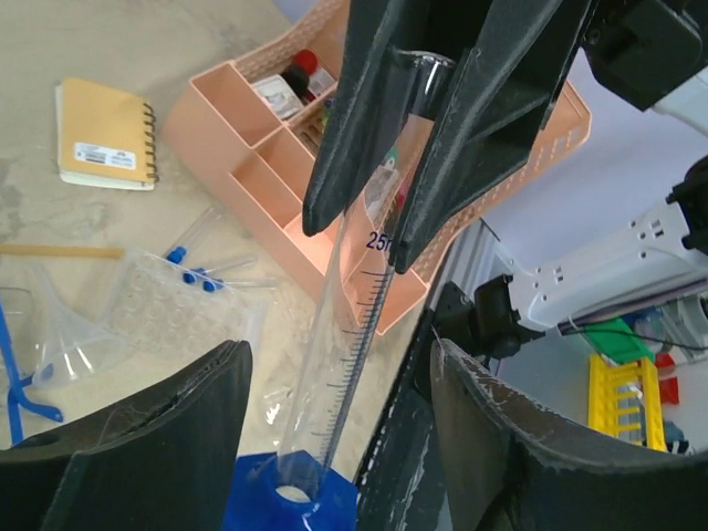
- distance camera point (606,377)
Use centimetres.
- 87.4 cm.
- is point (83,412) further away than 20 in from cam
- No.
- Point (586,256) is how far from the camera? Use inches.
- 18.8 in.
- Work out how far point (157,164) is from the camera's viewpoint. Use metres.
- 0.487 m.
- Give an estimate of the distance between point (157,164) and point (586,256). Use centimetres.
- 44.7 cm.
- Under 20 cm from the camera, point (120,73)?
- No.
